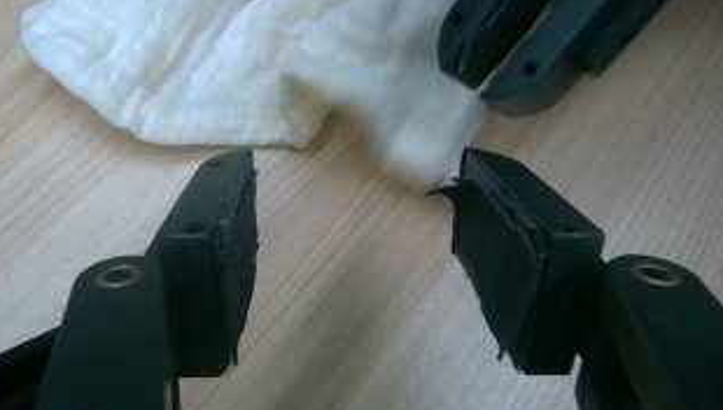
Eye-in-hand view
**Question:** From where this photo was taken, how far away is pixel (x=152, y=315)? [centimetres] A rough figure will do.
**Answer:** Somewhere near 6 centimetres.

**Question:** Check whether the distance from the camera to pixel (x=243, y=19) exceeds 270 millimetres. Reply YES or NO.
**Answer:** NO

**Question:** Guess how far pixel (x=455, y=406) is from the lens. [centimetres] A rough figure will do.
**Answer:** About 13 centimetres.

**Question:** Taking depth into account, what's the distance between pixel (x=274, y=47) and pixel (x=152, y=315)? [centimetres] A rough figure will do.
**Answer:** I get 12 centimetres.

